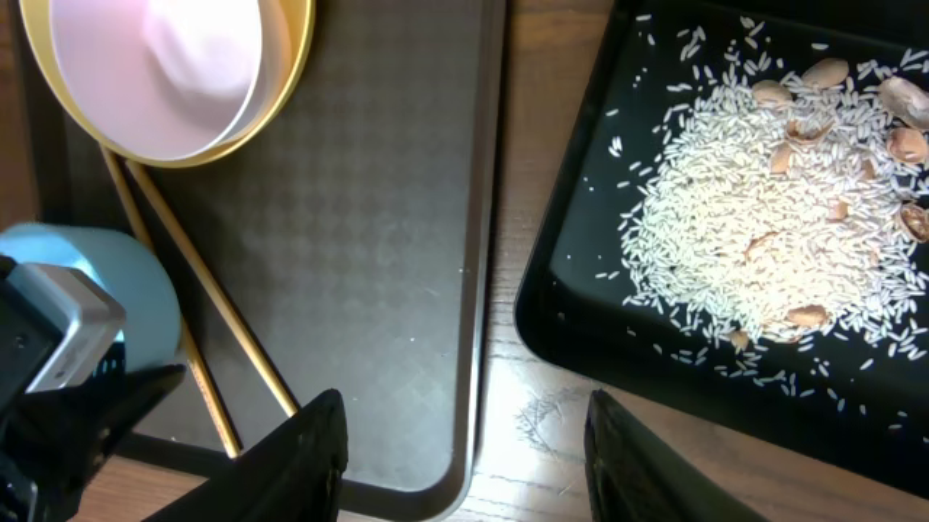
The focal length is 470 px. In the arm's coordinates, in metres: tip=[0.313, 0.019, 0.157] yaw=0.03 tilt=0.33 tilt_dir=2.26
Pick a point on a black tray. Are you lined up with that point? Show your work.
Black tray: at (575, 319)
Spot straight below the gripper: (519, 285)
Error right in the image ≈ 0.028 m
Error up in the image ≈ -0.026 m
Image right, in the arm's axes = (cos(yaw), sin(yaw)) = (cos(0.03), sin(0.03)) = (1.000, 0.030)
Image up, in the arm's axes = (-sin(yaw), cos(yaw)) = (-0.030, 1.000)
Move = error right · image right + error up · image up = 0.028 · (1.000, 0.030) + (-0.026) · (-0.030, 1.000) = (0.029, -0.025) m
Target = tip + move = (0.313, 0.019) + (0.029, -0.025) = (0.342, -0.006) m
Distance to move = √(0.029² + (-0.025)²) = 0.038 m
Lined up (within 0.02 m)? 0.038 ≥ 0.02, so no
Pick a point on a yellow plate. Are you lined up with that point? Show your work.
Yellow plate: at (37, 23)
Spot straight below the gripper: (519, 285)
Error right in the image ≈ -0.284 m
Error up in the image ≈ 0.139 m
Image right, in the arm's axes = (cos(yaw), sin(yaw)) = (cos(0.03), sin(0.03)) = (1.000, 0.030)
Image up, in the arm's axes = (-sin(yaw), cos(yaw)) = (-0.030, 1.000)
Move = error right · image right + error up · image up = -0.284 · (1.000, 0.030) + 0.139 · (-0.030, 1.000) = (-0.288, 0.130) m
Target = tip + move = (0.313, 0.019) + (-0.288, 0.130) = (0.025, 0.149) m
Distance to move = √((-0.288)² + 0.130²) = 0.316 m
Lined up (within 0.02 m)? 0.316 ≥ 0.02, so no
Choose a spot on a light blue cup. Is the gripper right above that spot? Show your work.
Light blue cup: at (97, 251)
Spot straight below the gripper: (519, 285)
Error right in the image ≈ -0.231 m
Error up in the image ≈ 0.010 m
Image right, in the arm's axes = (cos(yaw), sin(yaw)) = (cos(0.03), sin(0.03)) = (1.000, 0.030)
Image up, in the arm's axes = (-sin(yaw), cos(yaw)) = (-0.030, 1.000)
Move = error right · image right + error up · image up = -0.231 · (1.000, 0.030) + 0.010 · (-0.030, 1.000) = (-0.231, 0.003) m
Target = tip + move = (0.313, 0.019) + (-0.231, 0.003) = (0.082, 0.022) m
Distance to move = √((-0.231)² + 0.003²) = 0.231 m
Lined up (within 0.02 m)? 0.231 ≥ 0.02, so no
